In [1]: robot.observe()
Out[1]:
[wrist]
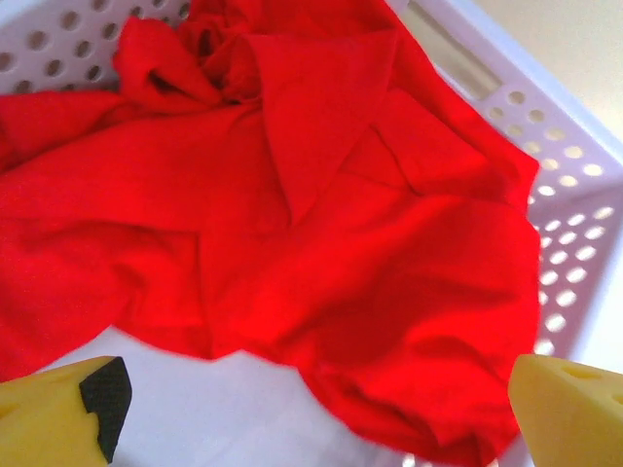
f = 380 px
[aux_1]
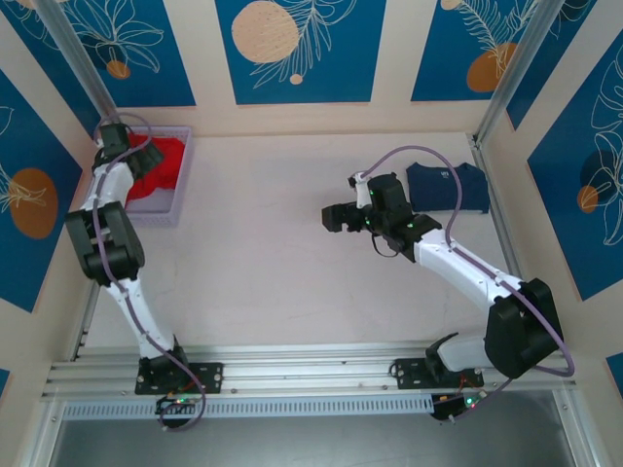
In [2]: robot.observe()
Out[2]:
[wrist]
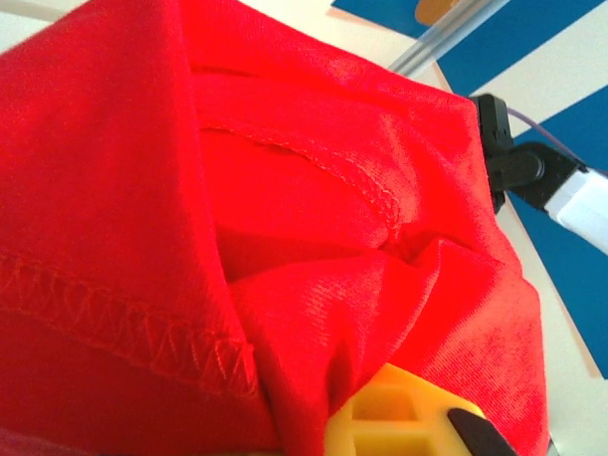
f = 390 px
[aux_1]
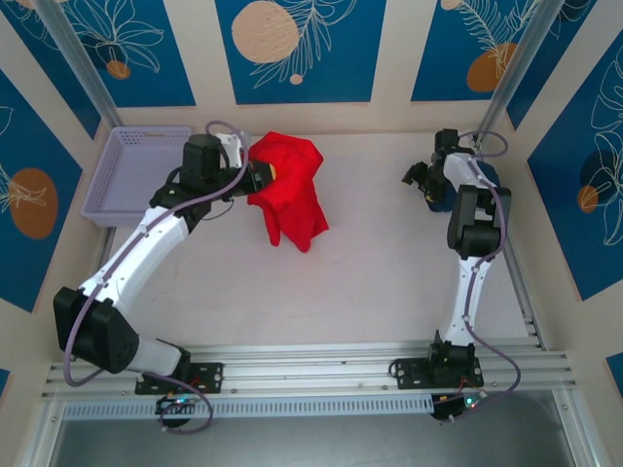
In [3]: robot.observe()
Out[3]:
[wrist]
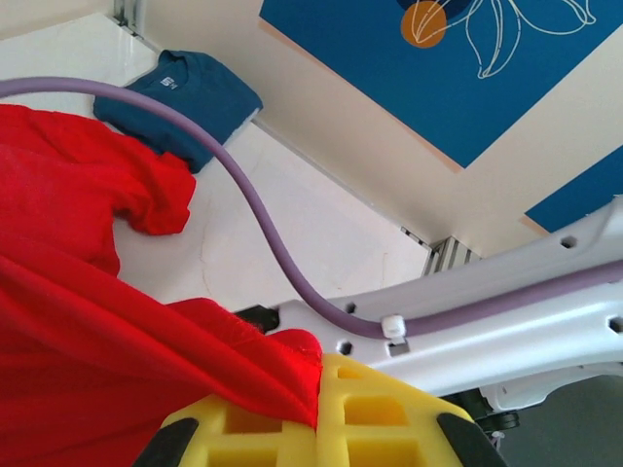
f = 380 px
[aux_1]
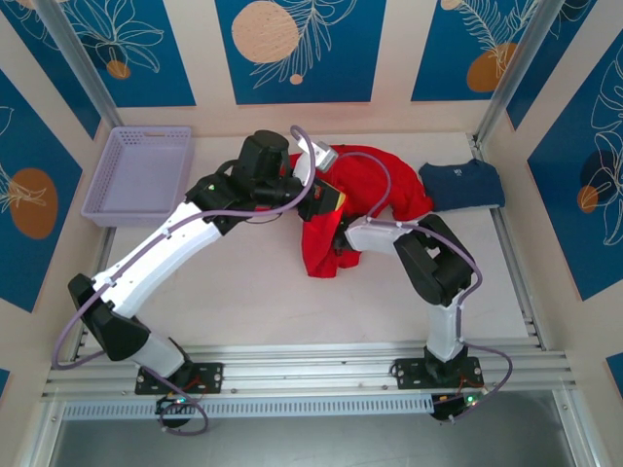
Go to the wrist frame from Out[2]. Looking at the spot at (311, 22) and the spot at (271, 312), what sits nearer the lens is the spot at (271, 312).
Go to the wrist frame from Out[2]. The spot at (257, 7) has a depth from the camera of 51 centimetres.
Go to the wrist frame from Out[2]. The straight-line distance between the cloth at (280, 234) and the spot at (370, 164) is 3 centimetres.
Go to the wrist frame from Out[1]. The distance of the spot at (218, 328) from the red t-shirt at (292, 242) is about 5 centimetres.
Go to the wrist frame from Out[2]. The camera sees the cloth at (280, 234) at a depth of 8 centimetres.
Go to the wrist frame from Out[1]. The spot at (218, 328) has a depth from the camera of 17 centimetres.
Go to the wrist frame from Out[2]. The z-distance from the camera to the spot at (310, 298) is 7 centimetres.
